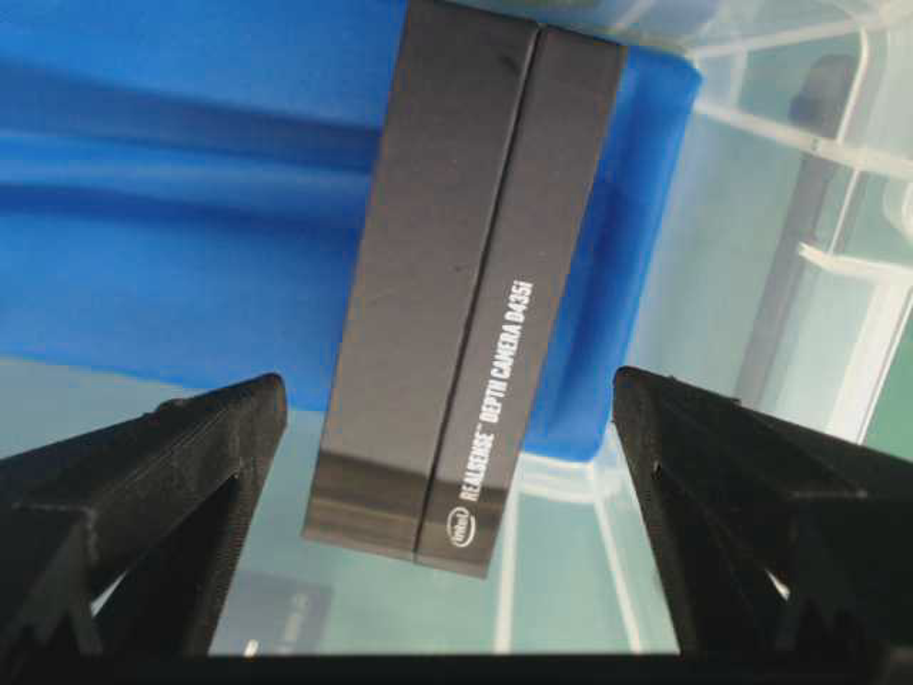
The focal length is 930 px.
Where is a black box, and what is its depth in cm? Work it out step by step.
Position in the image: (464, 286)
Opposite edges: (357, 265), (558, 312)
Span in the image = sqrt((558 - 357)^2 + (312 - 265)^2) = 206 px
Actual span: about 5.1 cm
Depth = focal length * actual span / span in the image = 930 * 5.1 / 206 = 23.0 cm
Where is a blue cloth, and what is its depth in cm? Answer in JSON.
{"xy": [170, 214], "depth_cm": 32.4}
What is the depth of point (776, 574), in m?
0.100
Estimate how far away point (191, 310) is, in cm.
33.2
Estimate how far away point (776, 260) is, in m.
0.240
